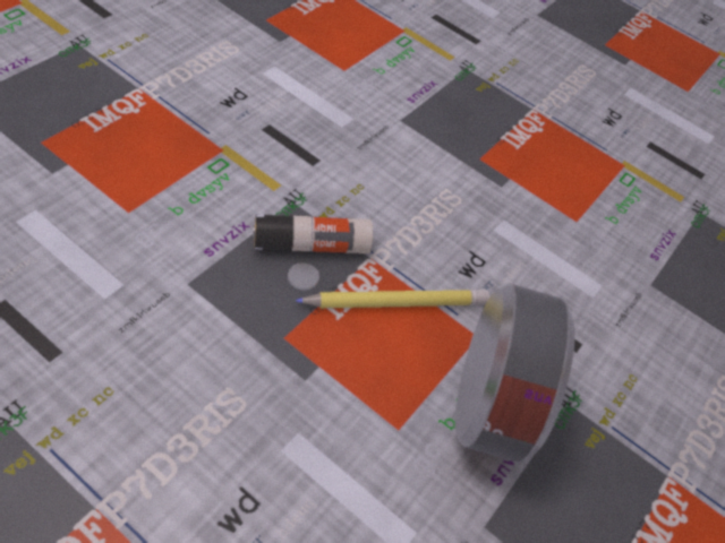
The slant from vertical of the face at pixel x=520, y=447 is 5 degrees.
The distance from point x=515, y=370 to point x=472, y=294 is 114 millimetres.
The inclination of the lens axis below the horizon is 52 degrees.
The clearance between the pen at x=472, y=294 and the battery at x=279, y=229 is 28 millimetres.
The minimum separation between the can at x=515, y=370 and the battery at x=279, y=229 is 82 millimetres.
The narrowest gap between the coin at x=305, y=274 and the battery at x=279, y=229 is 8 millimetres.
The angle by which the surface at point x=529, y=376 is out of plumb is 58 degrees.
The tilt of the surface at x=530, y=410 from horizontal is 52 degrees.
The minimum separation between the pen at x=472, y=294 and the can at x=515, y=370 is 31 millimetres.
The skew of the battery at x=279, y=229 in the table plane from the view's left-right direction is 4 degrees.
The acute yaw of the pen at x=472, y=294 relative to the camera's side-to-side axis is 8 degrees.
